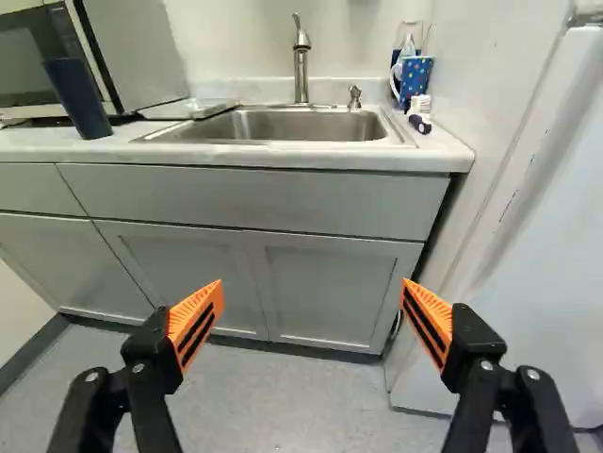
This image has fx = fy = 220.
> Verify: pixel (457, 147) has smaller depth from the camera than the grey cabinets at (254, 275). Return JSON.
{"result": true}
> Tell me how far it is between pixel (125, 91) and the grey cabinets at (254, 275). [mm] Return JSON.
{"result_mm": 666}
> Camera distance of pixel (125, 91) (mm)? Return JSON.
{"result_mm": 651}
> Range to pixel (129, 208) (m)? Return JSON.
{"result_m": 0.610}
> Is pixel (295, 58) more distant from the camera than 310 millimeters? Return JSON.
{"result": true}
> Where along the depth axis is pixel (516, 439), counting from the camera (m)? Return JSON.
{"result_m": 0.092}
